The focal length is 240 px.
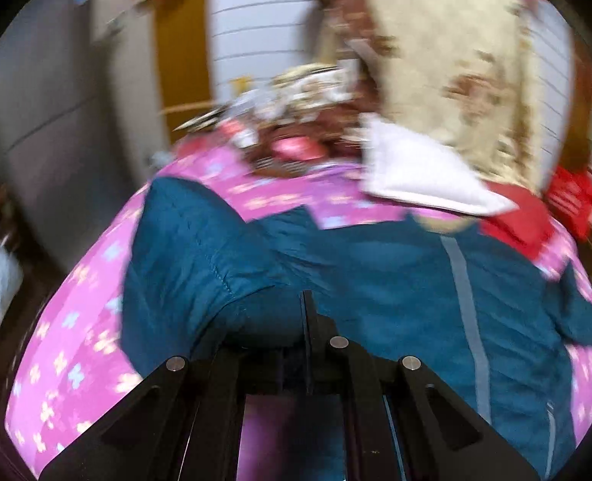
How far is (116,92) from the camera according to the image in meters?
0.852

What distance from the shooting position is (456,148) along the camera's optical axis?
686 millimetres

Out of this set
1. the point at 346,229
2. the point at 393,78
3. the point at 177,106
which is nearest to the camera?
the point at 346,229

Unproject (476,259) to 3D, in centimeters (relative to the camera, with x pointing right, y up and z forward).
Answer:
(33.8, -3.6, 34.6)

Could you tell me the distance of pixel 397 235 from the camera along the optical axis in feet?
1.272

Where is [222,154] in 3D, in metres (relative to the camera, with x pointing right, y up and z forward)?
(-0.218, 0.257, 0.651)

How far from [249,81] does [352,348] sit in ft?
3.355

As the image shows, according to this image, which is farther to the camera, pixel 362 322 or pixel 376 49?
pixel 376 49

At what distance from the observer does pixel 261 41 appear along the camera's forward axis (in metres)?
0.698

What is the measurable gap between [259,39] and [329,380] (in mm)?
1077

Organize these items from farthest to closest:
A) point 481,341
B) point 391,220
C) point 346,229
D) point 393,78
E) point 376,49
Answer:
point 393,78
point 376,49
point 391,220
point 346,229
point 481,341

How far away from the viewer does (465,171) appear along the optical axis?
1.696 feet

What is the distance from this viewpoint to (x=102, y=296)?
1.013 feet

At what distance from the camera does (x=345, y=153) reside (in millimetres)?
708

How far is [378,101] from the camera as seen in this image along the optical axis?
676mm

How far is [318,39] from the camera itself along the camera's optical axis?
66.6 centimetres

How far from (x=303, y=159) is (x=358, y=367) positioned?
2.183 ft

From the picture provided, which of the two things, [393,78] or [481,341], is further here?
[393,78]

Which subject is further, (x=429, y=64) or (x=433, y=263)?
(x=429, y=64)

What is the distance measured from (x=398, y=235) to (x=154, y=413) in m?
0.413

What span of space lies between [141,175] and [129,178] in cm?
9.0

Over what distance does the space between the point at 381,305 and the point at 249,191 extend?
1.313 feet

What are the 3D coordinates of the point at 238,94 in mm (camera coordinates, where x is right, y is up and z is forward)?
(-228, 594, 805)
